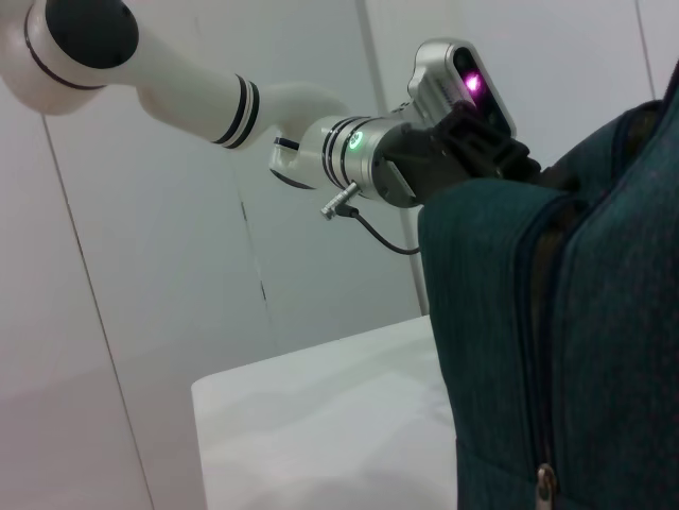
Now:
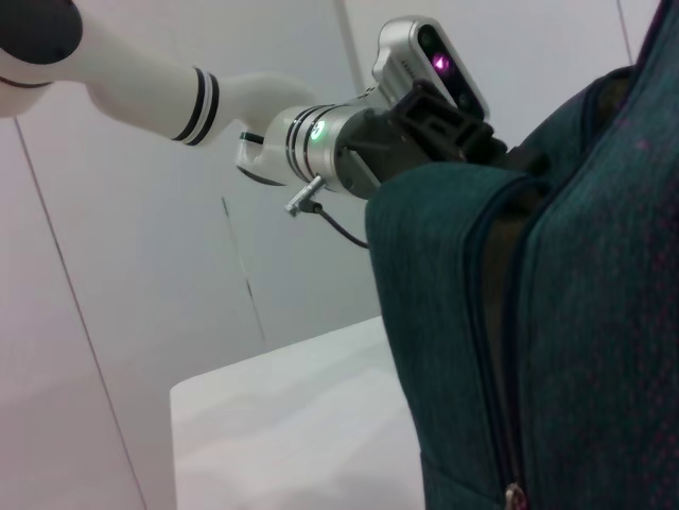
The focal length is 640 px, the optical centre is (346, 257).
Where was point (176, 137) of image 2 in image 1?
[217, 140]
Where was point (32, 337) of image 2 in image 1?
[49, 330]
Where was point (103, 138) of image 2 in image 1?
[127, 138]
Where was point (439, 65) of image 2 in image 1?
[472, 85]
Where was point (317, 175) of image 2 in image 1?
[353, 182]
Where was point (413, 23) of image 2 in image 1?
[449, 46]
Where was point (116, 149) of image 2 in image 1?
[139, 149]
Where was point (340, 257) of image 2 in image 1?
[353, 264]
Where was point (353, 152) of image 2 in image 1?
[390, 163]
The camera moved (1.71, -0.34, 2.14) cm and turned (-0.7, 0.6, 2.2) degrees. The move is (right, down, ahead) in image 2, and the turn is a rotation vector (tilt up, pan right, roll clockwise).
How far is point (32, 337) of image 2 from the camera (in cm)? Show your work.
Same point in image 1: (49, 330)
Lens distortion: small
With the camera's turn undone = (49, 330) rotated by (0.7, -0.6, -2.2) degrees = (44, 334)
Shift in x = 44 - 32 = 12 px
Pixels from centre = 44 - 346 = -302 px
Depth = (focal length * move right - pixels from centre * move ahead) / shift = (640 * 1.71 - (-302) * 2.14) / 12 = (1094.4 - (-646.28)) / 12 = 1740.68 / 12 = 145.1 cm
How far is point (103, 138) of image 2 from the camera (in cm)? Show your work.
Same point in image 1: (127, 138)
Lens distortion: small
With the camera's turn undone = (127, 138) rotated by (0.7, -0.6, -2.2) degrees = (114, 138)
Shift in x = 114 - 103 = 11 px
Pixels from centre = 114 - 346 = -232 px
Depth = (focal length * move right - pixels from centre * move ahead) / shift = (640 * 1.71 - (-232) * 2.14) / 11 = (1094.4 - (-496.48)) / 11 = 1590.88 / 11 = 144.6 cm
